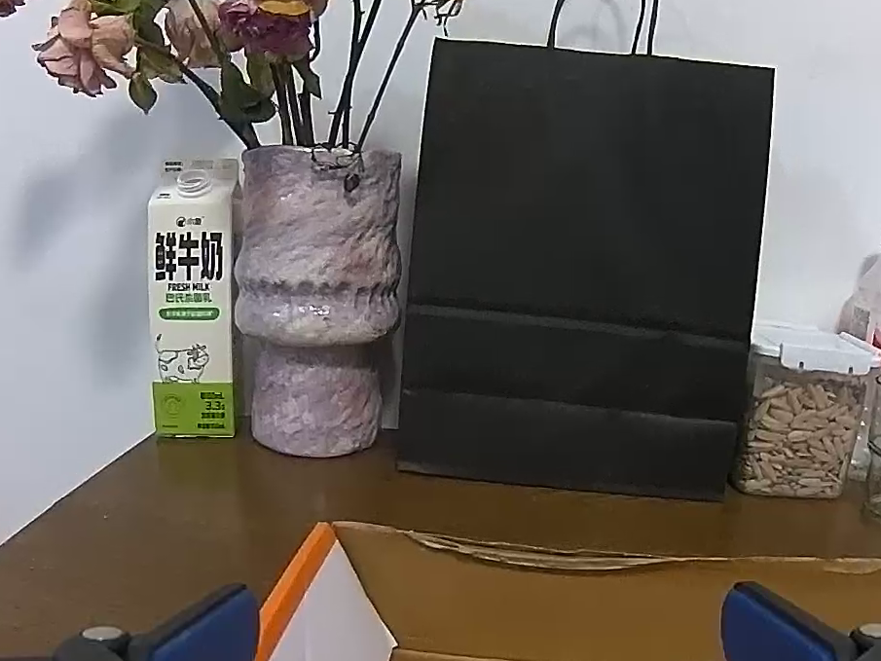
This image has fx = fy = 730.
Width across the black paper bag at pixel (x=586, y=234), please. Answer: Approximately 250 millimetres.
Of the black paper bag at pixel (x=586, y=234) and the cardboard box at pixel (x=370, y=611), which one is farther from the camera? Answer: I think the black paper bag.
